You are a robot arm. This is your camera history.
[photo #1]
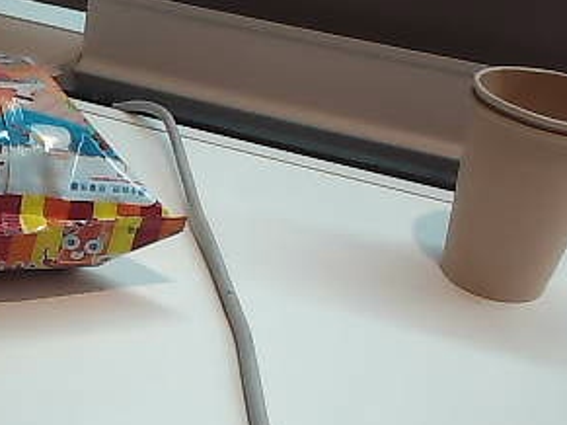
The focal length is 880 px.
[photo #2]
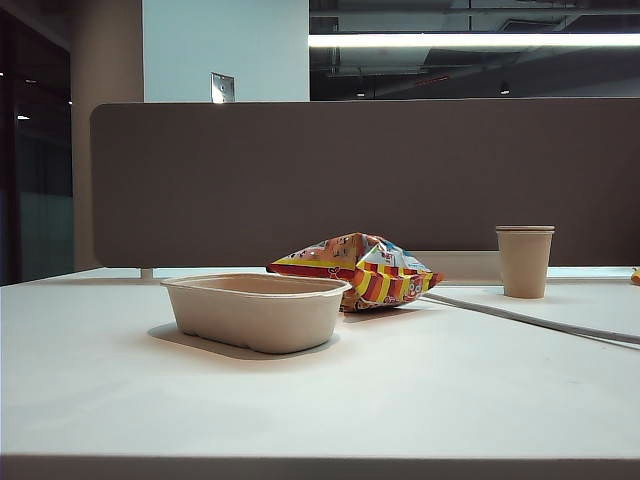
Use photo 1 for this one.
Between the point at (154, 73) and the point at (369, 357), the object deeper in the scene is the point at (154, 73).
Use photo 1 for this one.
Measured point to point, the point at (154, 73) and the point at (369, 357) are 36.5 cm apart.
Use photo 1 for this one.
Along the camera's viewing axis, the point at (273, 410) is 35.1 cm out.
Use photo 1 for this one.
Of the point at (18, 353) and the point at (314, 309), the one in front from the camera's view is the point at (18, 353).
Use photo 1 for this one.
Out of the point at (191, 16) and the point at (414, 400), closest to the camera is the point at (414, 400).
